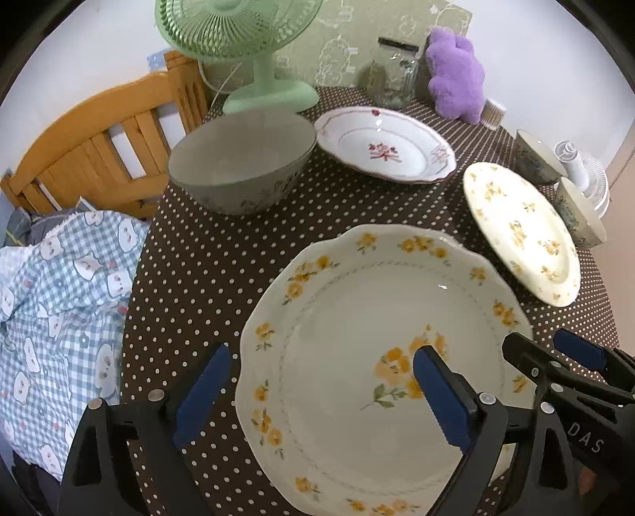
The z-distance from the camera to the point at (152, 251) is 0.194 metres.
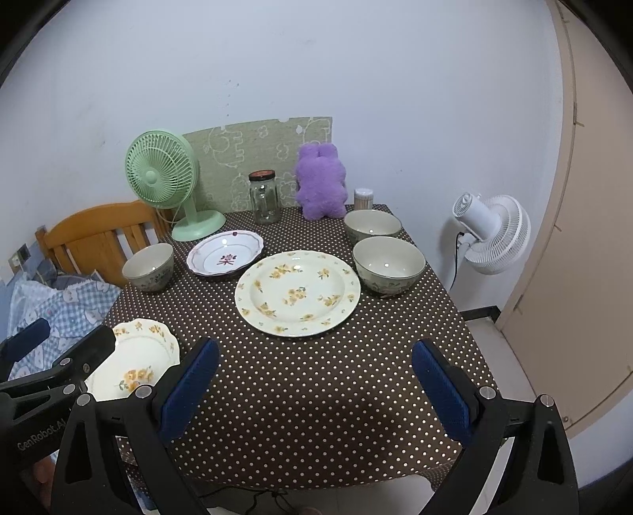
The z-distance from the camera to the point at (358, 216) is 0.543 metres.
